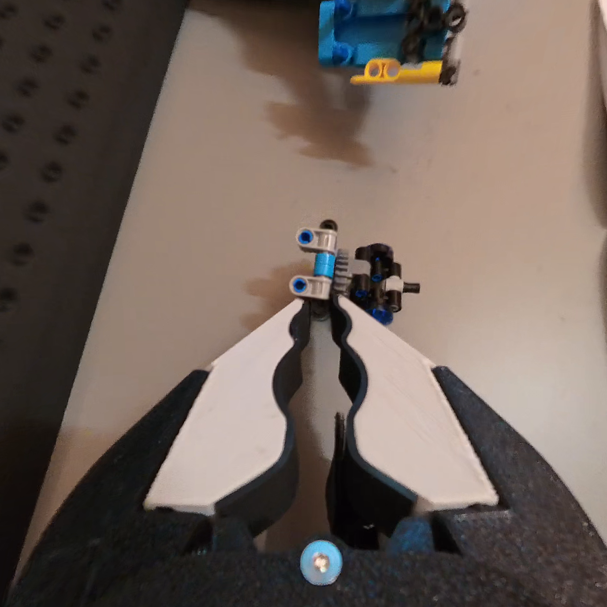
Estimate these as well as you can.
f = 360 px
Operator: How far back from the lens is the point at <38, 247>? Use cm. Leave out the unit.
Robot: 17.1
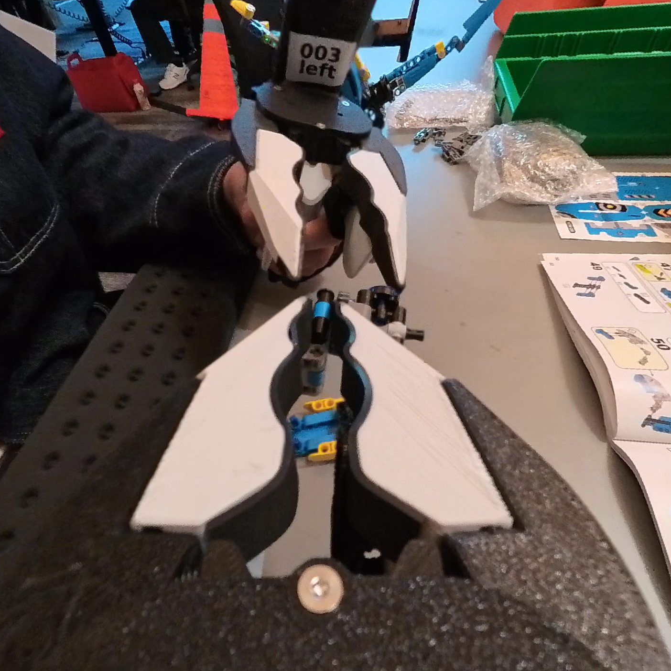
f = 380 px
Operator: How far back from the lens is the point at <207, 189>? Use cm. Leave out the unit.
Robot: 32.8
